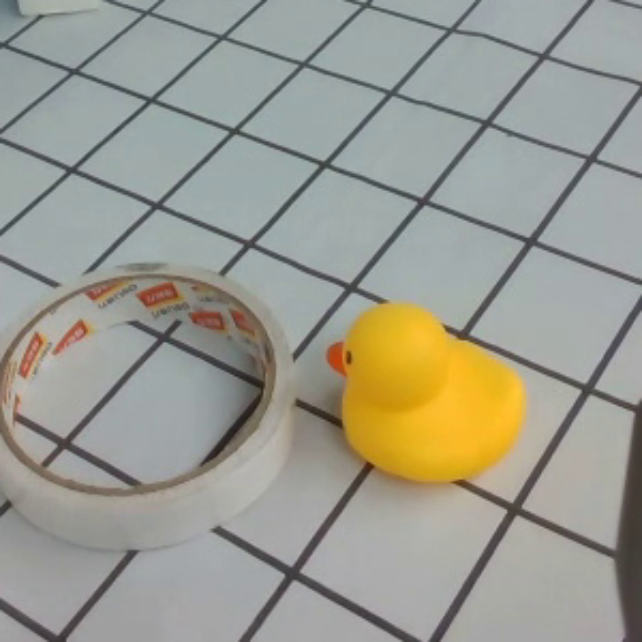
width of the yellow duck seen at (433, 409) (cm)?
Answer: 5.4 centimeters
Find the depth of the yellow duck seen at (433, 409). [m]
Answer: 0.358 meters
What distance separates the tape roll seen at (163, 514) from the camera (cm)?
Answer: 34.8 centimeters
